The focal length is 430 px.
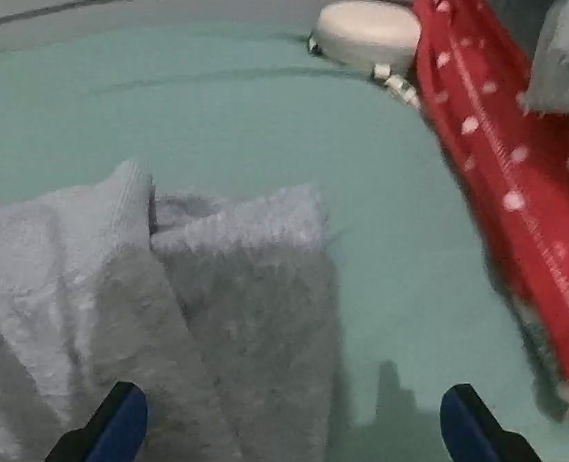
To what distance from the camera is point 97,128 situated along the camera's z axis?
10.04 inches

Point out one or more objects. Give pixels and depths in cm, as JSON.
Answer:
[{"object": "white oval case", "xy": [367, 27], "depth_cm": 30.5}]

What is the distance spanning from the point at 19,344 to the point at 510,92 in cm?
29.8

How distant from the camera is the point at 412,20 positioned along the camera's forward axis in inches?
12.25

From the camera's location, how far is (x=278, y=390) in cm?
14.4

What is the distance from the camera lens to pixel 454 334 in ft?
0.595

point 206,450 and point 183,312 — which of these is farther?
point 183,312

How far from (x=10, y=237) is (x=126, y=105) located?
13.8 cm

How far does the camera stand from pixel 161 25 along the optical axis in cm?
35.5

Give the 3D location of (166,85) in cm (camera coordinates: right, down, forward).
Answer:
(-8.6, -10.8, 29.1)

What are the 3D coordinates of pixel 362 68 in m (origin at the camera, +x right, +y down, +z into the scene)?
(0.061, -0.130, 0.316)

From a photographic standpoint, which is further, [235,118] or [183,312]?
[235,118]

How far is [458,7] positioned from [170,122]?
244mm

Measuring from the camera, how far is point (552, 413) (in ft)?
0.509

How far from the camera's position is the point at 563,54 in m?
0.159

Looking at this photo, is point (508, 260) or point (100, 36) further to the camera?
point (100, 36)

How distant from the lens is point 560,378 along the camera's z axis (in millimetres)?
150

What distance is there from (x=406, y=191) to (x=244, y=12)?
241 mm
